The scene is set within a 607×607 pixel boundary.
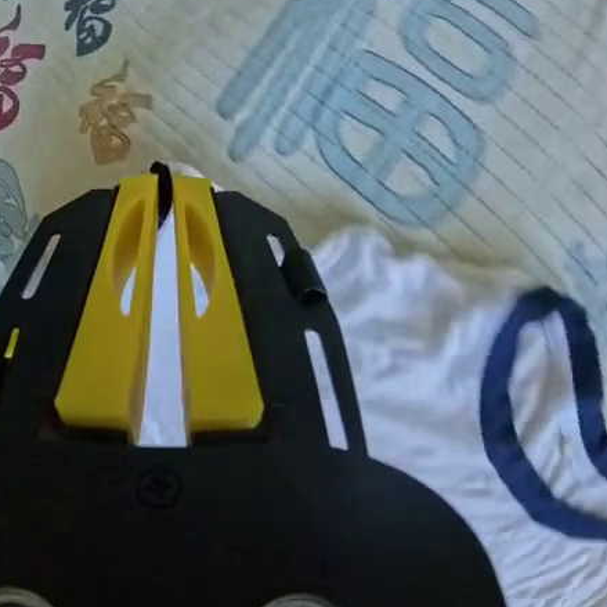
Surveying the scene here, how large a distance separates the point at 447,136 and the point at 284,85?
8.2 centimetres

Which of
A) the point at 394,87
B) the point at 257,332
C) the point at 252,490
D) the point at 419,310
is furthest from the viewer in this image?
the point at 419,310

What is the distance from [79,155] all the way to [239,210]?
0.189m

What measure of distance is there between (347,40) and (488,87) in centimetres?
7.0

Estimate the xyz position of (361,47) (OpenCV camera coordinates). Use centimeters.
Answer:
(3.5, -11.4, 15.9)

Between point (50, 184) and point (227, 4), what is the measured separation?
0.180 metres

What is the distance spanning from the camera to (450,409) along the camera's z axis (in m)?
0.199

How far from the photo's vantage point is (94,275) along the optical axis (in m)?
0.074

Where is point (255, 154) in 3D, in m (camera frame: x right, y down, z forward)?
(-0.022, -0.075, 0.186)

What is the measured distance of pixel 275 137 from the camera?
7.13 inches

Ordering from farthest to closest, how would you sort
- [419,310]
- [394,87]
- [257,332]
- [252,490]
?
[419,310] > [394,87] > [257,332] > [252,490]

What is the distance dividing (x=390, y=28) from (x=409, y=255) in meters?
0.105

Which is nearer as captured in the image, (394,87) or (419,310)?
(394,87)

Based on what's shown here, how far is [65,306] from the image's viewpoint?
0.068 metres

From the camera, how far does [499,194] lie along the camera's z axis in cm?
16.8

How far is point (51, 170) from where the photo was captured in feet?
0.737

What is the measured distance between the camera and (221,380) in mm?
69

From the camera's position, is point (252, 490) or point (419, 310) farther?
point (419, 310)

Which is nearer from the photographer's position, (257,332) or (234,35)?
(257,332)

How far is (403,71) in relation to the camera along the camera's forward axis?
16.0cm

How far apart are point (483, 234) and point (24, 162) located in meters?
0.313

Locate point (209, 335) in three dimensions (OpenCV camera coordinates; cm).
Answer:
(-1.8, 0.6, 7.4)

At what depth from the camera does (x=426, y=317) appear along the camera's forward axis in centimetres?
19.0
